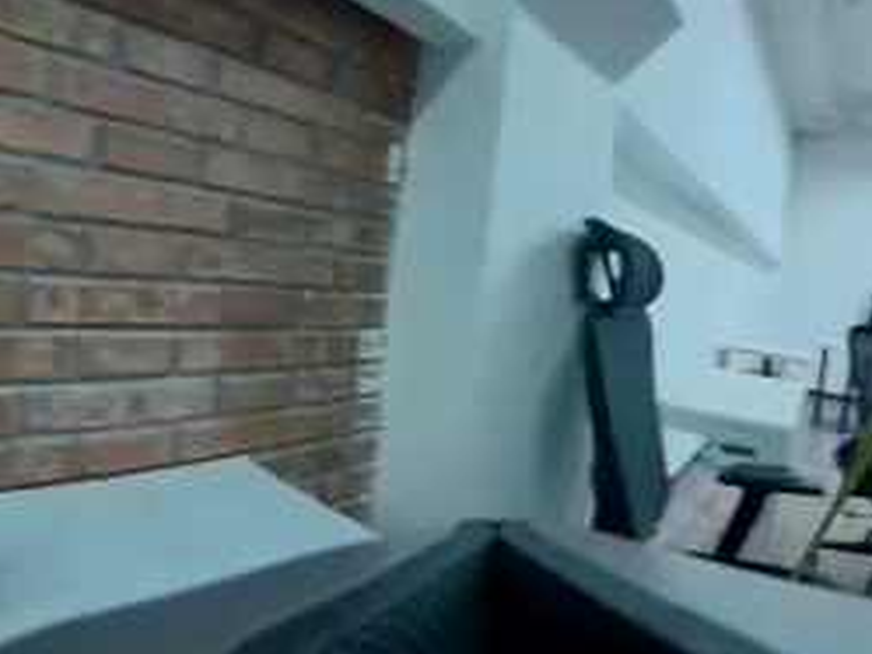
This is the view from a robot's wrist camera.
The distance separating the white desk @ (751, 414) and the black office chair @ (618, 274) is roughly 25.1 in.
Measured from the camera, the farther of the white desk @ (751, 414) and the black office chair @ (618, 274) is the white desk.
